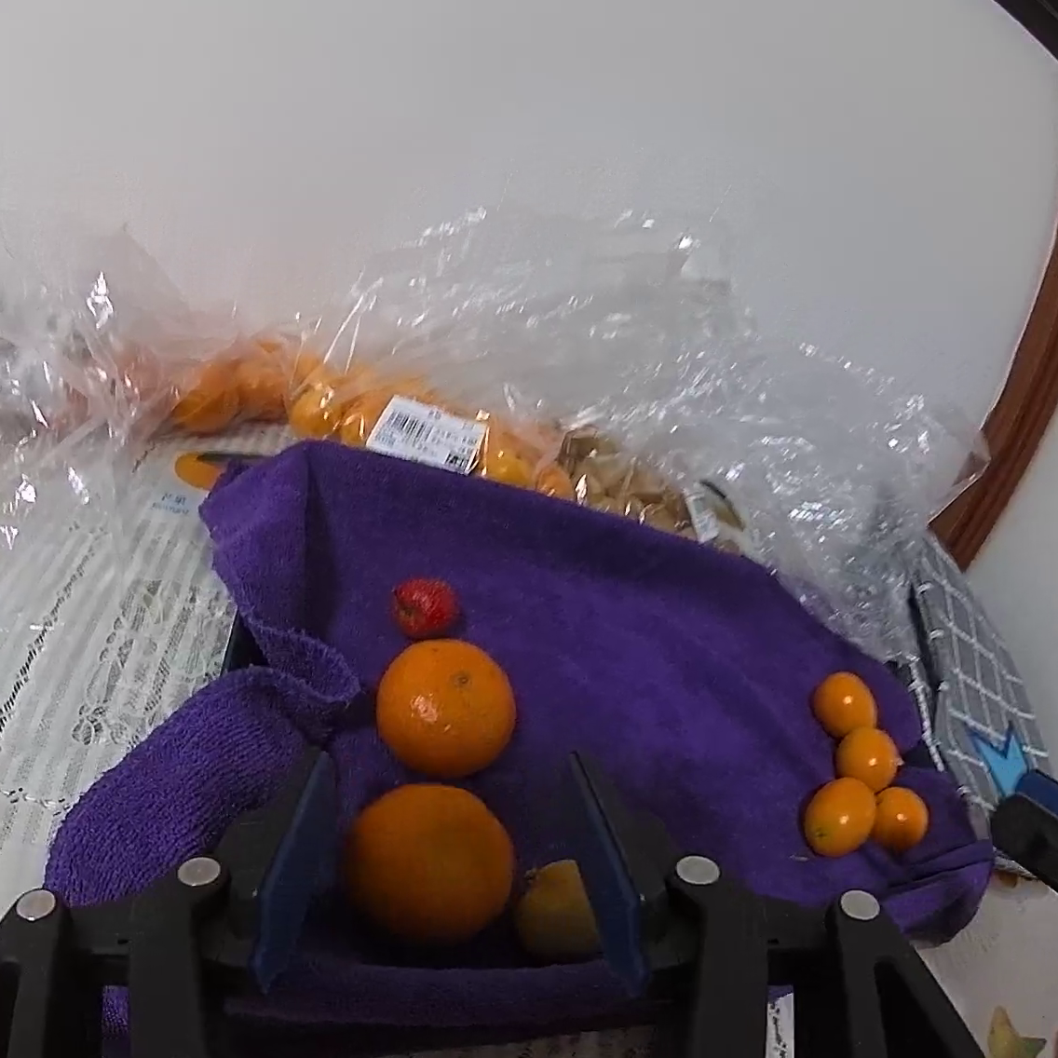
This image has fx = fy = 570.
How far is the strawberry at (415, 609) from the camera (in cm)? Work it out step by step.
Real span ≈ 2.4 cm
Edges: (393, 613), (458, 602)
Span in the image = sqrt((458 - 393)^2 + (613 - 602)^2) = 66 px
Depth = focal length * real span / span in the image = 570 * 2.4 / 66 = 20.7 cm
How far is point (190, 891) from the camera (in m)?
0.069
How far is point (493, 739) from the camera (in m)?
0.162
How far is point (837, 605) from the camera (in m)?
0.289
